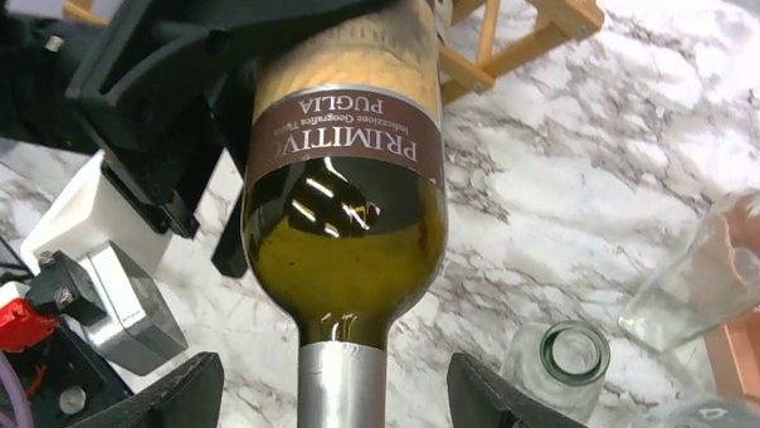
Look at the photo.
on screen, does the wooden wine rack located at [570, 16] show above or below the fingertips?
Above
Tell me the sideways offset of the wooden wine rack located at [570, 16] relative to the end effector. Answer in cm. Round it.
Right by 16 centimetres
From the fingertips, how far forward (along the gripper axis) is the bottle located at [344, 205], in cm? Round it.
5 centimetres
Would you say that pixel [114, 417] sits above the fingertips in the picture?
No
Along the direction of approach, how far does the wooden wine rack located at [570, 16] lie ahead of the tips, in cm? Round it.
32 centimetres
